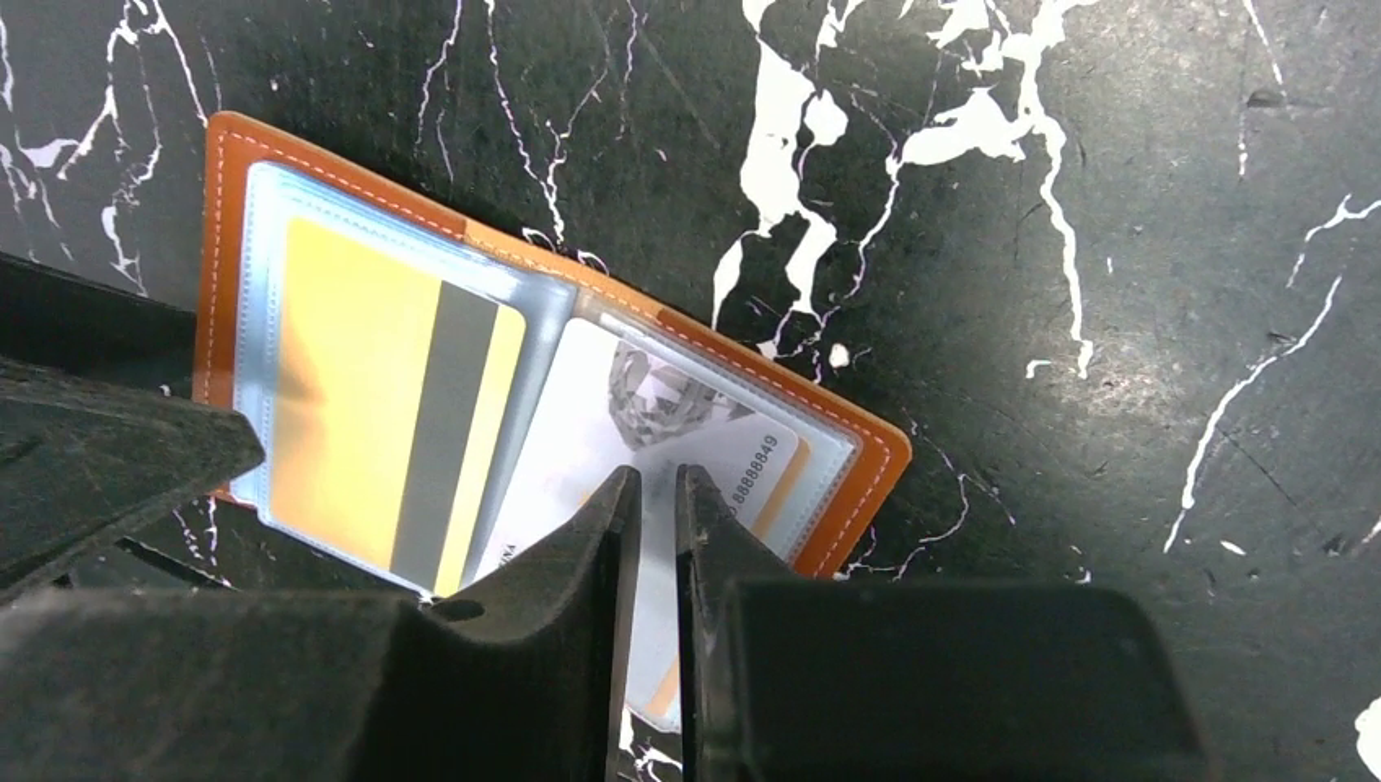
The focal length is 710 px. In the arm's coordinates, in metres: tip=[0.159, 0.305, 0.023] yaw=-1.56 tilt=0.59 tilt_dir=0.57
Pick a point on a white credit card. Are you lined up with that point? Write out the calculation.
White credit card: pixel (626, 414)
Going straight down, the gripper lands at: (658, 476)
Gap right in the picture ≈ -0.007 m
Gap up in the picture ≈ 0.013 m
Picture right, in the arm's axes = (cos(yaw), sin(yaw)) = (cos(-1.56), sin(-1.56)) = (0.011, -1.000)
Picture up, in the arm's axes = (-sin(yaw), cos(yaw)) = (1.000, 0.011)
Move = gap right · picture right + gap up · picture up = -0.007 · (0.011, -1.000) + 0.013 · (1.000, 0.011) = (0.013, 0.007) m
Goal = tip + move = (0.159, 0.305) + (0.013, 0.007) = (0.172, 0.312) m
Distance to move = √(0.013² + 0.007²) = 0.015 m
Lined up (within 0.02 m)? 0.015 < 0.02, so yes
